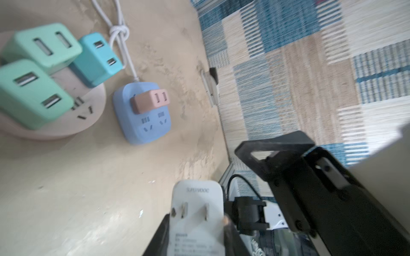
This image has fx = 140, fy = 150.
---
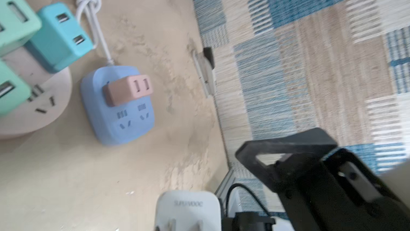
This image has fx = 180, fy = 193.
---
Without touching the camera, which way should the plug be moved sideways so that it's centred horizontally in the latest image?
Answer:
right
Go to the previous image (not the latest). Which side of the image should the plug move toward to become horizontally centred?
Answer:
right
